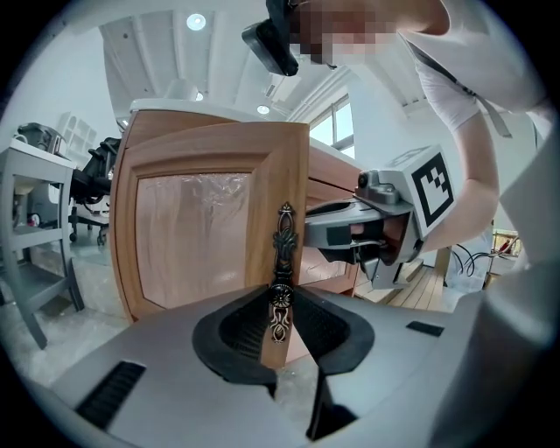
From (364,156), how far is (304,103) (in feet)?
12.163

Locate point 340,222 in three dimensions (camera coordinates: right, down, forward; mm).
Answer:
(63, 0, 129)

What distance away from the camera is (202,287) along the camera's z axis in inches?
5.24

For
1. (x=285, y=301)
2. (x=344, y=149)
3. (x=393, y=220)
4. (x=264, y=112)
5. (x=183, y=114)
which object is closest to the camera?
(x=285, y=301)

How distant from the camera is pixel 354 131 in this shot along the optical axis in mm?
2742

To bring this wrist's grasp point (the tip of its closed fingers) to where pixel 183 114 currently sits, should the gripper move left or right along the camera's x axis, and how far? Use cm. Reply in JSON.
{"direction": "left", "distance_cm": 17.6}

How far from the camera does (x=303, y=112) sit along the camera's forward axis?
4621 mm

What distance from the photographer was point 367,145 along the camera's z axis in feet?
8.160

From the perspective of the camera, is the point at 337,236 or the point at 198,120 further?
the point at 198,120

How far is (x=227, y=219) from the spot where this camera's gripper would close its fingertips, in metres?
0.088

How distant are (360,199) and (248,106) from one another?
313.20 inches

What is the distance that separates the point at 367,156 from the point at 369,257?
11.172 feet

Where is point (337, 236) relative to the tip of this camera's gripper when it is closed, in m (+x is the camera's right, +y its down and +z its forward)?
(0.053, -0.039, 0.022)

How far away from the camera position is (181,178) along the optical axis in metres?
0.124

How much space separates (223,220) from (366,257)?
0.593ft

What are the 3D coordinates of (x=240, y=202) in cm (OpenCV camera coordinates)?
(-4.1, -2.1, 13.3)

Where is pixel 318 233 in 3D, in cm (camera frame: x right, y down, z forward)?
(4.2, 1.1, 13.7)

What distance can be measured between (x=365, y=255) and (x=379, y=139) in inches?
135.79

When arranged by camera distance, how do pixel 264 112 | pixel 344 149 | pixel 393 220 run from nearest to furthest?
1. pixel 393 220
2. pixel 344 149
3. pixel 264 112

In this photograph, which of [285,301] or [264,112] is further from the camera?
[264,112]

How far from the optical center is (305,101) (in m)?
4.092

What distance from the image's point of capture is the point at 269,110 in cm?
483.8

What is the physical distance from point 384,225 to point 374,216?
1.14 inches

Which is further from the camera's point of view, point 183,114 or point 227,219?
point 183,114

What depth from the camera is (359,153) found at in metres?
2.703

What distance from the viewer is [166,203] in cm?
12.3
